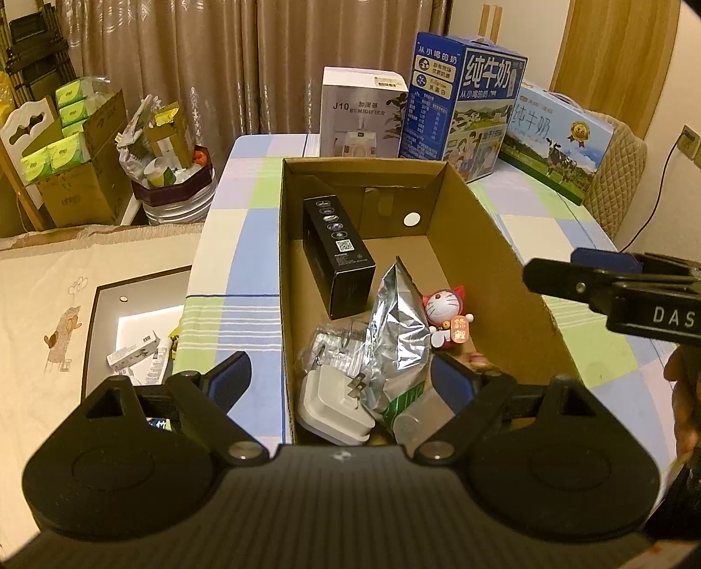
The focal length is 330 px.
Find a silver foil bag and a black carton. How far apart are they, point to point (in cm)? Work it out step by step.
Silver foil bag: pixel (398, 336), depth ≈ 30.1 cm
Black carton: pixel (341, 263), depth ≈ 32.2 cm
Difference across the image ≈ 8.7 cm
Depth difference = 32.2 - 30.1 = 2.1 cm
Straight-line distance = √(difference across the image² + depth difference²) = √(8.7² + 2.1²) = 8.9 cm
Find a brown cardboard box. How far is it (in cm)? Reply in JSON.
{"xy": [456, 245], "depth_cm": 39.3}
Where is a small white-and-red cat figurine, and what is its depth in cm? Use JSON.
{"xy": [449, 327], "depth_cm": 33.5}
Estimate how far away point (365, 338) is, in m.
0.304
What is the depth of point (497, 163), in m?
0.685
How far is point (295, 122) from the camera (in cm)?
146.9
